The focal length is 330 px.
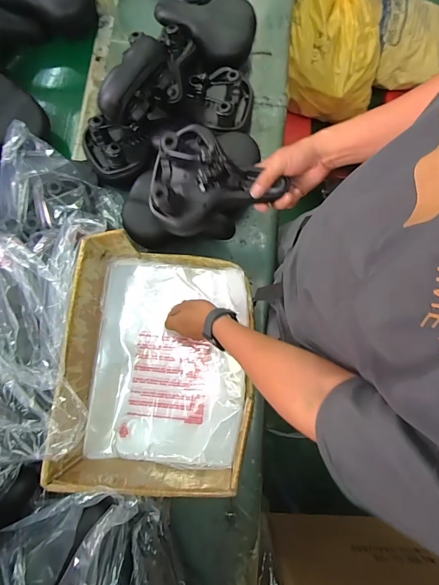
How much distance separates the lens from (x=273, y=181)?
53.0 cm

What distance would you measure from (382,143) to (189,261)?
410mm

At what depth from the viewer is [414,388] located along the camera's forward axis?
8.46 inches

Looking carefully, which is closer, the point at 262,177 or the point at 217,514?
the point at 262,177

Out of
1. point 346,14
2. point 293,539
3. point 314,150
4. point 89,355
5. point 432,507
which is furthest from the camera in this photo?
point 346,14

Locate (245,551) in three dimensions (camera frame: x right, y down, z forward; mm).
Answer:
(52, 521, 671)

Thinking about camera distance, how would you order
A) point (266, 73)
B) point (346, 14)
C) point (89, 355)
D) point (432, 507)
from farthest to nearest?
point (346, 14)
point (266, 73)
point (89, 355)
point (432, 507)

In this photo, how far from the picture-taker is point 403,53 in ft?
5.001

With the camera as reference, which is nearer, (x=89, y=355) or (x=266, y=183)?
(x=266, y=183)

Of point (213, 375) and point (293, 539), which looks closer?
point (213, 375)

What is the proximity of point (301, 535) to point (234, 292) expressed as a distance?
2.077 feet

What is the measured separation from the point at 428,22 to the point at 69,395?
2109 mm

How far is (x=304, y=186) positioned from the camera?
1.848ft

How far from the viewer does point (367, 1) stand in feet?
4.660

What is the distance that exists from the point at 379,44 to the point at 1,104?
1536 mm

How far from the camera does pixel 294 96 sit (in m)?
1.491

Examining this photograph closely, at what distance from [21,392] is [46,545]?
0.759ft

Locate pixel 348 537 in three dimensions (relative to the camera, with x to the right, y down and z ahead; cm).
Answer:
(32.3, 61.4, 83.5)

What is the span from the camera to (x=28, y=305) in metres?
0.537

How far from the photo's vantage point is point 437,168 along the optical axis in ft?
0.749

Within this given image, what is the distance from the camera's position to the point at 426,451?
20.7 centimetres

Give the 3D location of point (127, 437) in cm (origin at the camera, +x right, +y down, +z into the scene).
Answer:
(-18.2, 28.5, 65.6)

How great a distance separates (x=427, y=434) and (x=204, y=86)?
0.839m
